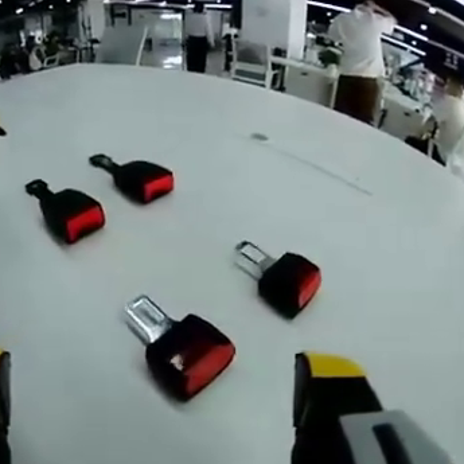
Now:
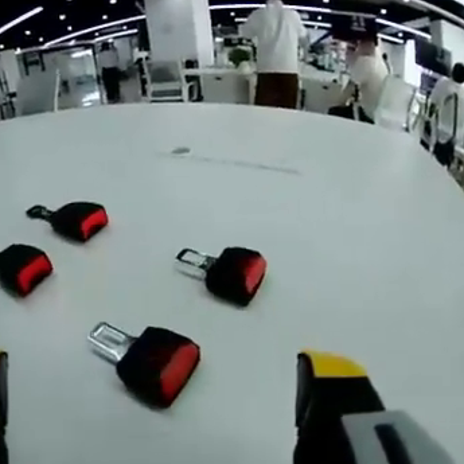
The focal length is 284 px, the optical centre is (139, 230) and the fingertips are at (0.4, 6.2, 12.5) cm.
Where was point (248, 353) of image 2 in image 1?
[280, 368]
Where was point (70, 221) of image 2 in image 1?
[133, 179]
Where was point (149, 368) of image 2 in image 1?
[179, 359]
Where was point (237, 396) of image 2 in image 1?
[257, 409]
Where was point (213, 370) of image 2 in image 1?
[243, 376]
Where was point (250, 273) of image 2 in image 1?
[306, 288]
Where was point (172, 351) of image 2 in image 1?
[208, 347]
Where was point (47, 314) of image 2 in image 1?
[89, 269]
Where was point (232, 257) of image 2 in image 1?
[290, 264]
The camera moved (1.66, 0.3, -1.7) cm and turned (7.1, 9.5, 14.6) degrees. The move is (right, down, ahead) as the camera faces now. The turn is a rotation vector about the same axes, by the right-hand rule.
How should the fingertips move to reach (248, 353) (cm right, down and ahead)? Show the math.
Match in image 1: (280, 368)
Lens distortion: too large to triangulate
Depth ≈ 20.2 cm
Right of the camera ≈ 8.7 cm
Down from the camera ≈ 9.9 cm
Offset = (right, down, depth) − fingertips = (8.7, 9.9, 20.2) − (0.4, 6.2, 12.5) = (8.3, 3.7, 7.7) cm
Would the fingertips close on that exact spot? no
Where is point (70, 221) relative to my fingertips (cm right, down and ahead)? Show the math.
Match in image 1: (133, 179)
Lens distortion: small
Without the rotation = (133, 179) rotated by (-7.1, -9.5, -14.6) degrees = (78, 223)
Disparity in x = 78 − 70 = 8 px, too small to triangulate
Depth ≈ 35.8 cm
Right of the camera ≈ -8.9 cm
Down from the camera ≈ -1.2 cm
Offset = (right, down, depth) − fingertips = (-8.9, -1.2, 35.8) − (0.4, 6.2, 12.5) = (-9.3, -7.4, 23.3) cm
Would the fingertips close on that exact spot? no
